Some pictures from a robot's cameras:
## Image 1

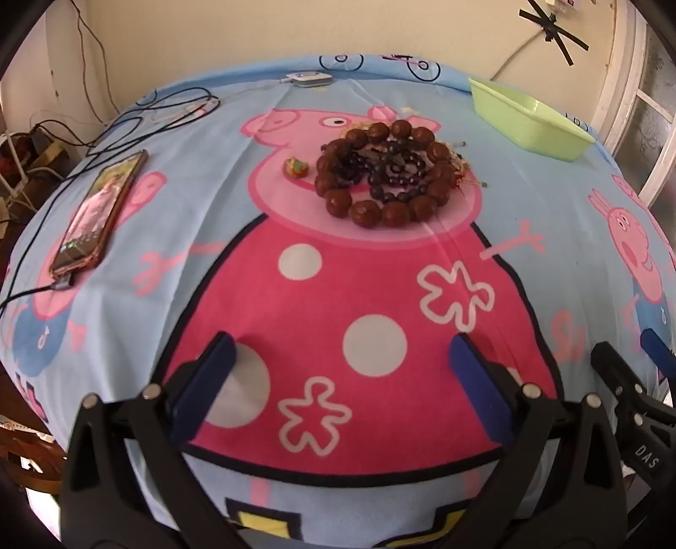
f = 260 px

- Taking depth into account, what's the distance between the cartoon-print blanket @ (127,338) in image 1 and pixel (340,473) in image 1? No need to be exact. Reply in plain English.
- They're about 124mm apart.
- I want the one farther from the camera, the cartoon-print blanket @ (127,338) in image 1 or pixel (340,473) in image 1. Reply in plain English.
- The cartoon-print blanket @ (127,338) in image 1 is deeper.
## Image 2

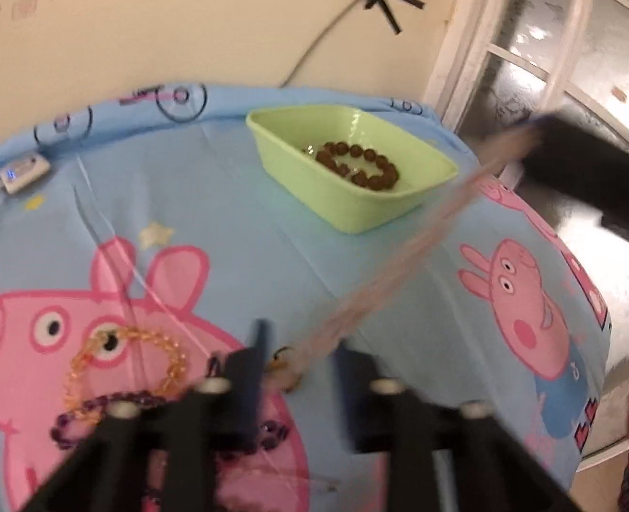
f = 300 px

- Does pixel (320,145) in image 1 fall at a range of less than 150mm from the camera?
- No.
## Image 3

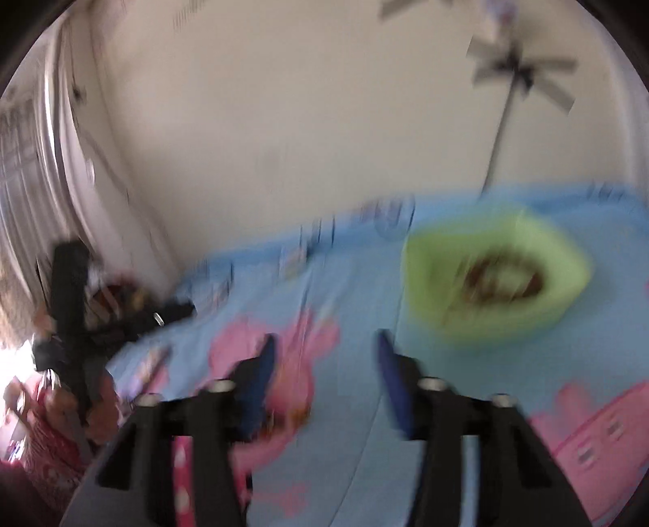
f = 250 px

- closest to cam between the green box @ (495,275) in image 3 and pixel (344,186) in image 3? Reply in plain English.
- The green box @ (495,275) in image 3, by the look of it.
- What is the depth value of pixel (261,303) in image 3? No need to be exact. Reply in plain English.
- Maybe 405mm.
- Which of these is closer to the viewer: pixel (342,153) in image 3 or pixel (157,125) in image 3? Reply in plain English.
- Closer: pixel (342,153) in image 3
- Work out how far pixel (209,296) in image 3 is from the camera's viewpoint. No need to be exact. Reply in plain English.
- It's about 516mm away.
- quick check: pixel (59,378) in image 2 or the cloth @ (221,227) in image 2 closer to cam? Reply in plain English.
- It looks like pixel (59,378) in image 2 is nearer.
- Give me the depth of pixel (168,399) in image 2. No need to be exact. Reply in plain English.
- The depth is 121mm.
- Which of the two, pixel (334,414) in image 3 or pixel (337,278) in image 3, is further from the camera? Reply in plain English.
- That would be pixel (337,278) in image 3.
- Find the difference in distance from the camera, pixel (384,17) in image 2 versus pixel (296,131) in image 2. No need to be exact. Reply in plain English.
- That's about 87mm.
